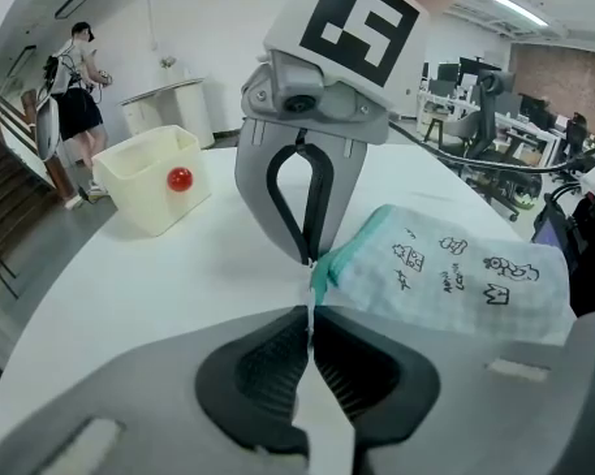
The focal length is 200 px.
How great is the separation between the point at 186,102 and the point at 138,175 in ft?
7.086

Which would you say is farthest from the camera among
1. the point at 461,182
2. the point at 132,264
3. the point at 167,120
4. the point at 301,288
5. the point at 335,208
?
the point at 167,120

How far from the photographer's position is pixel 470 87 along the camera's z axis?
1470 millimetres

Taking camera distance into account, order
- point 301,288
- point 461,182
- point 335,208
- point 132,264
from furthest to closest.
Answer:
point 461,182 > point 132,264 > point 301,288 > point 335,208

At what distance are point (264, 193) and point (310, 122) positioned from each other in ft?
0.177

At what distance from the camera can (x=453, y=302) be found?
108mm

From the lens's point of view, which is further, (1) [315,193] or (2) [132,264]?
(2) [132,264]

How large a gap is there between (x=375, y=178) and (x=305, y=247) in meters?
0.208

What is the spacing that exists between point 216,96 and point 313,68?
251.6cm

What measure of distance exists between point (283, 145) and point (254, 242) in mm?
117

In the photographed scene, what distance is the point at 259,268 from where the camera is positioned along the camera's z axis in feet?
0.593

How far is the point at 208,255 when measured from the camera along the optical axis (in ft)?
0.638

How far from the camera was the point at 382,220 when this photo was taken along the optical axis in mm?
192

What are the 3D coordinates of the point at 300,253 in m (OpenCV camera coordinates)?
(0.002, 0.012, 0.148)

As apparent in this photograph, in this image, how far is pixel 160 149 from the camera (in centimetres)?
22.7

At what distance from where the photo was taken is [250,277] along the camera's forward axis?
6.87 inches

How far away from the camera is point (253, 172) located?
0.384 feet

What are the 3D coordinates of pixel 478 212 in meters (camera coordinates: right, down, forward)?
(0.248, -0.026, 0.208)

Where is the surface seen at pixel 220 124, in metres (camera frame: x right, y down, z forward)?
(-0.966, -1.372, 2.076)

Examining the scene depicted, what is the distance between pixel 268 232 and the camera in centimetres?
13.7

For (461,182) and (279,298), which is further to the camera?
(461,182)

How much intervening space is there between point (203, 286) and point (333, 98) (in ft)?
0.597

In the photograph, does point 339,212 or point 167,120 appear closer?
point 339,212
